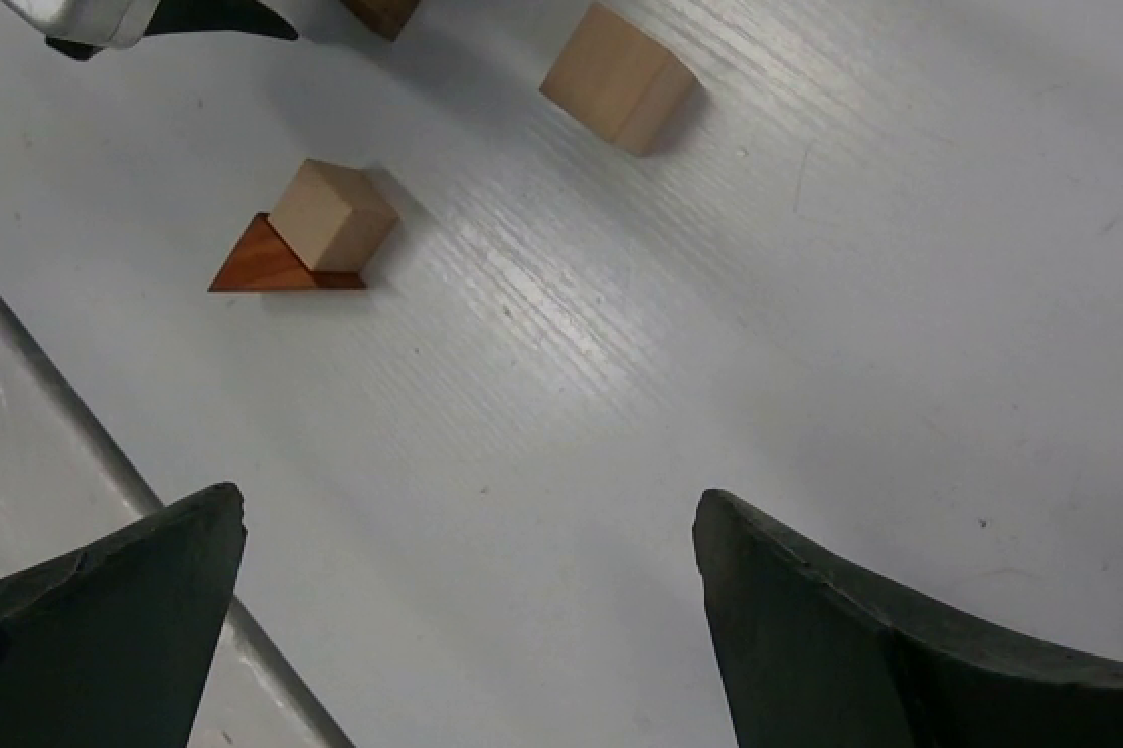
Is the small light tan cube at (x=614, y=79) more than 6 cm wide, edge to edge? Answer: nope
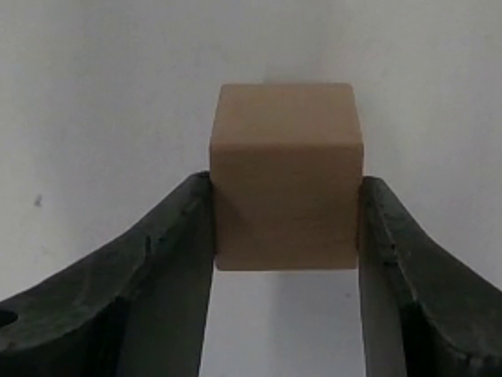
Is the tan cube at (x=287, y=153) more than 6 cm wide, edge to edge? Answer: nope
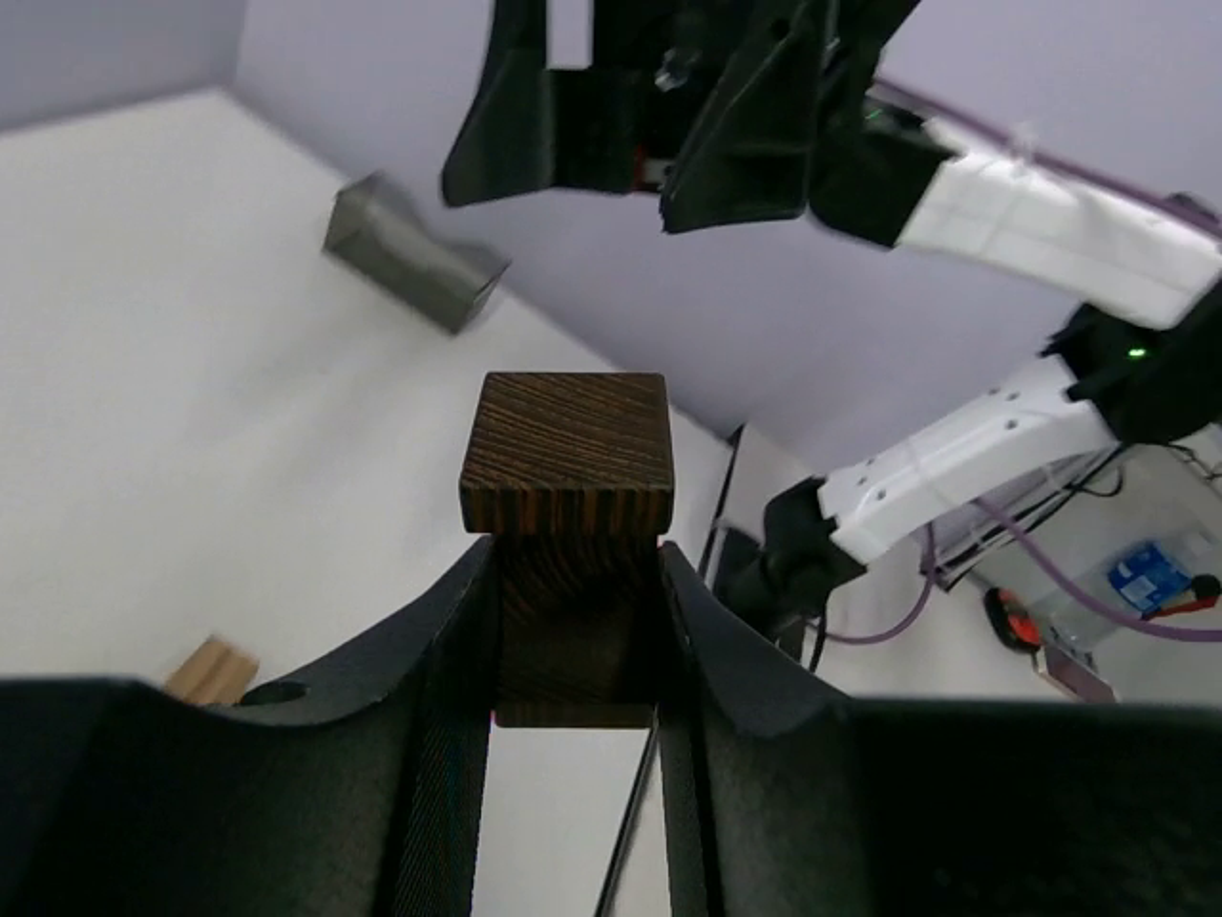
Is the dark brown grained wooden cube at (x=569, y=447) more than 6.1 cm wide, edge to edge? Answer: nope
